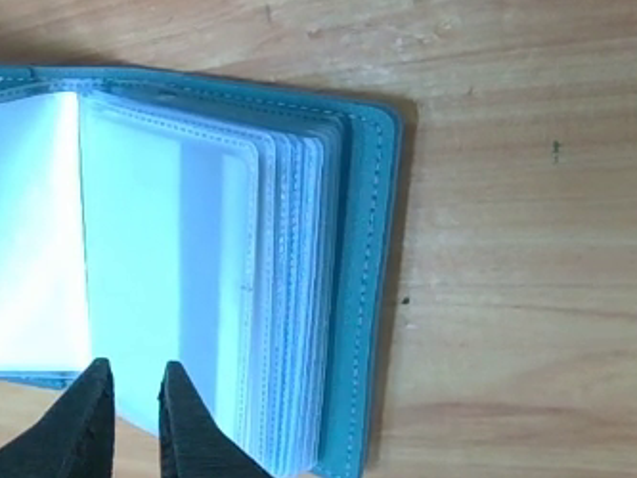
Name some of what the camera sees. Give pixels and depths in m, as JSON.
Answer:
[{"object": "card holder", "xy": [368, 276], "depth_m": 0.196}]

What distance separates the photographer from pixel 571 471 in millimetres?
201

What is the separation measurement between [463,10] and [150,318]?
109 millimetres

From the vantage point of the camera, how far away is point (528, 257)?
7.37 inches

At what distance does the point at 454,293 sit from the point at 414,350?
1.9cm

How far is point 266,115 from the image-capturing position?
0.624ft

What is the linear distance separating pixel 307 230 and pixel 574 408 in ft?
0.23

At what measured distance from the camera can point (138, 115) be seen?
197 millimetres

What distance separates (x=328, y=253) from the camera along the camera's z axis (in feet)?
0.64

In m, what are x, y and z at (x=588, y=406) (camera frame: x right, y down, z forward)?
(0.058, 0.037, 0.194)

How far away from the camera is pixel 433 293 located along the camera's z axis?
19.9 cm

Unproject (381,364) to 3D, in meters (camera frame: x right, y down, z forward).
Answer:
(0.015, 0.032, 0.212)

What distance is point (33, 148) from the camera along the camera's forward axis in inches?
8.34

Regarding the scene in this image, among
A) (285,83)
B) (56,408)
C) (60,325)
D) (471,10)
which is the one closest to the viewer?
(56,408)

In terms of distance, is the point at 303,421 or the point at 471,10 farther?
the point at 303,421

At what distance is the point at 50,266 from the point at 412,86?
0.373ft

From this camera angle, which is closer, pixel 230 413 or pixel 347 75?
pixel 347 75

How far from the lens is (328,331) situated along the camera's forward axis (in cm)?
20.7
